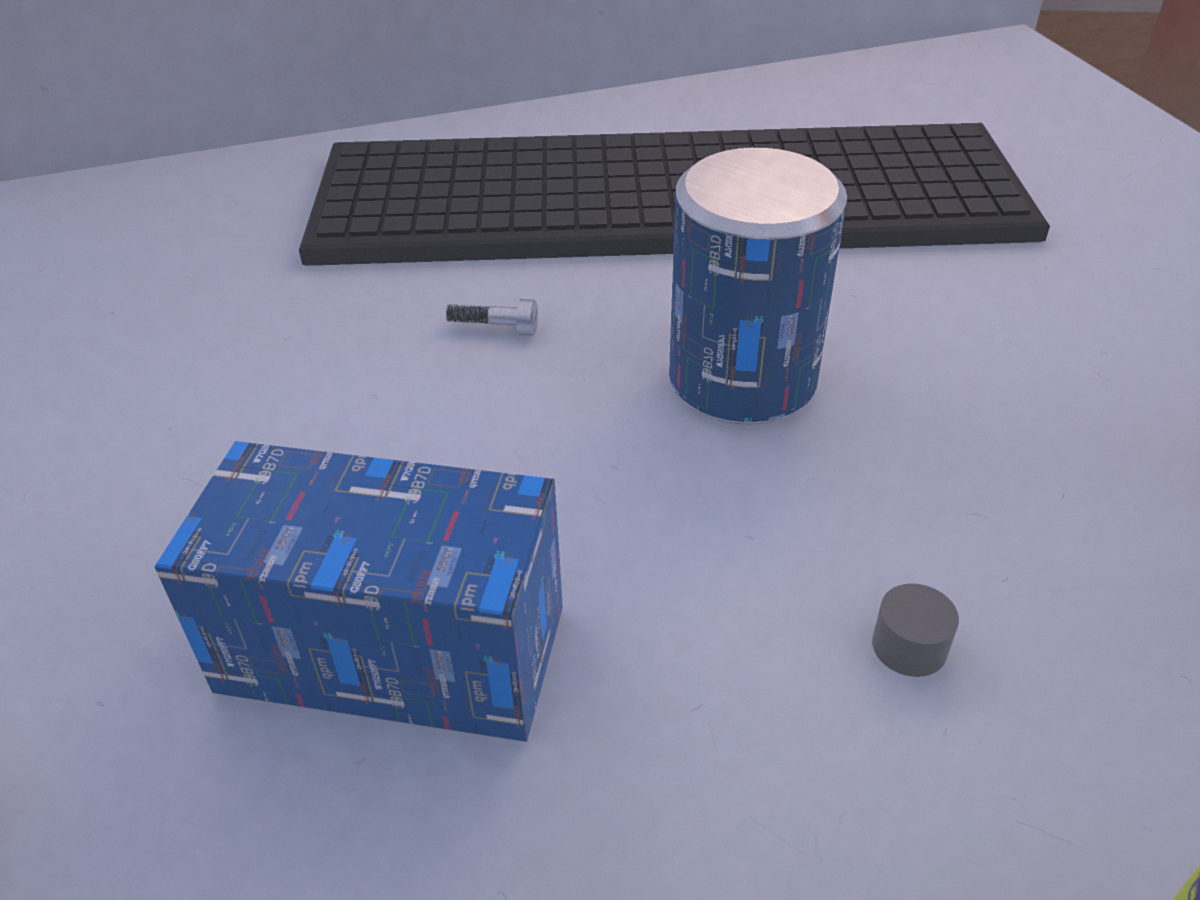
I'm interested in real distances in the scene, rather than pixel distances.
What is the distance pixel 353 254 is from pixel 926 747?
411 mm

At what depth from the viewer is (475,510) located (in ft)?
1.205

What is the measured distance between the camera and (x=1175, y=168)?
0.685 meters

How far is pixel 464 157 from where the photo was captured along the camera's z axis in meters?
0.676

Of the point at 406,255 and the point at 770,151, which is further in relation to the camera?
the point at 406,255

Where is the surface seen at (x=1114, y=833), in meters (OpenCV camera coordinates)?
(0.173, 0.129, 0.356)

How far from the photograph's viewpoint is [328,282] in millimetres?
605

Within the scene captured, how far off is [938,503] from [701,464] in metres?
0.106

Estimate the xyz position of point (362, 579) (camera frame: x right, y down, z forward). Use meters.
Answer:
(-0.077, 0.042, 0.345)

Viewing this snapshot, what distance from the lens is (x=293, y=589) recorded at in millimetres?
346

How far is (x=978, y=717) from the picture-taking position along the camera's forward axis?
38.9cm

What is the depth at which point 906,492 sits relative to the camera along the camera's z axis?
475 mm

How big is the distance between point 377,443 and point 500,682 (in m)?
0.180

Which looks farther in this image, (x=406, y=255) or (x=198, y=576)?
(x=406, y=255)

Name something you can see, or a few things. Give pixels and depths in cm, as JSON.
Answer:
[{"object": "keyboard", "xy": [637, 191], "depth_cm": 64.7}, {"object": "cylinder", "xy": [914, 629], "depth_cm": 39.4}]

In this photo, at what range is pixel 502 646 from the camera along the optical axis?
1.137 feet

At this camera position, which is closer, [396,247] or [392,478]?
[392,478]

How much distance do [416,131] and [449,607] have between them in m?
0.493
